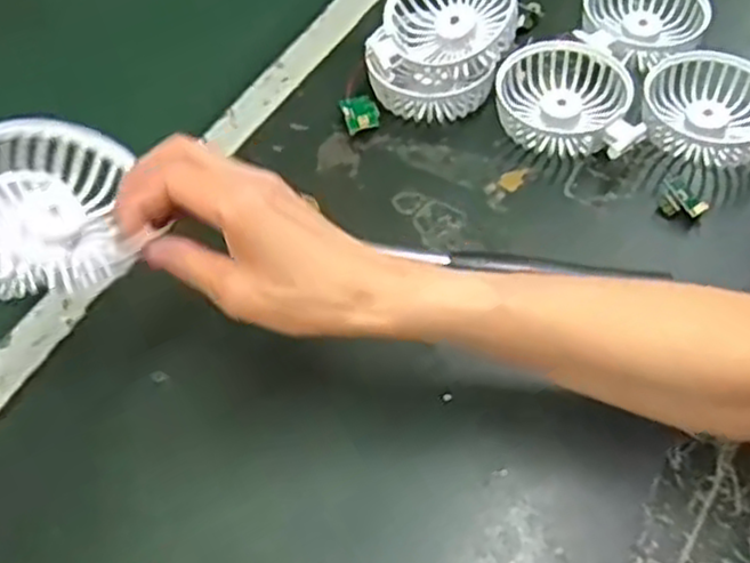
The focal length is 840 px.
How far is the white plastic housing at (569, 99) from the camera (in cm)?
56.6
